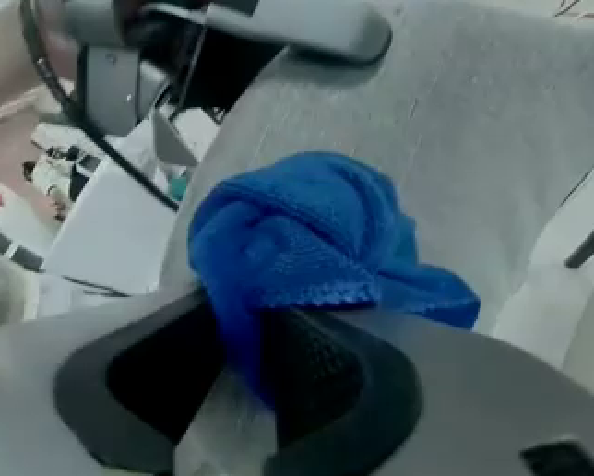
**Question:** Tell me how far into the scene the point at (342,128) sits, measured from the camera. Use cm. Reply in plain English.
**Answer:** About 10.4 cm.

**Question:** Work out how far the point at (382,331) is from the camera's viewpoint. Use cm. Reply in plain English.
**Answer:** Estimated at 8.0 cm.

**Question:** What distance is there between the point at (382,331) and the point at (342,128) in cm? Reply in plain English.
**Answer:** Around 7.2 cm, point to point.

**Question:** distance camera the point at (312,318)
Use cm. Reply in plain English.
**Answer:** Roughly 8.5 cm from the viewpoint.

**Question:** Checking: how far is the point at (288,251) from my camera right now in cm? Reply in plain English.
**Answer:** The camera is 9.0 cm from the point at (288,251).

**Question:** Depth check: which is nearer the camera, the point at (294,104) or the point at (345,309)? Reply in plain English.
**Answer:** The point at (345,309) is closest.

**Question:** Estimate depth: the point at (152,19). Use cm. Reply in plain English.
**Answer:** Somewhere near 8.4 cm.

